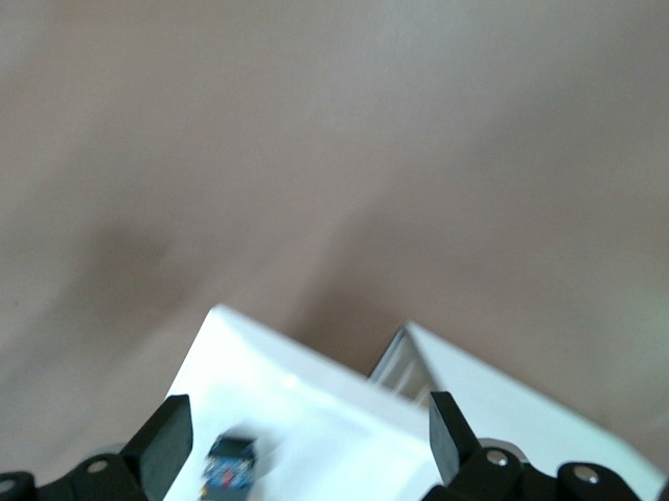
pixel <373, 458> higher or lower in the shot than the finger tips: lower
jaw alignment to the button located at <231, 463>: 71 millimetres to the left, then 125 millimetres down
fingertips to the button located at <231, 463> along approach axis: 141 millimetres
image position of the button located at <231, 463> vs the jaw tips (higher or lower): lower
